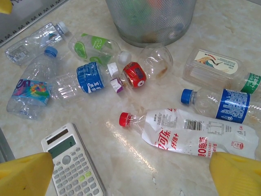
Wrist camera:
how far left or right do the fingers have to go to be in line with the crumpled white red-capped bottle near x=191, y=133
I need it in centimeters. right: 10.9
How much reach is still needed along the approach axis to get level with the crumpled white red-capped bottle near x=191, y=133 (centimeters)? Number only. 16.1
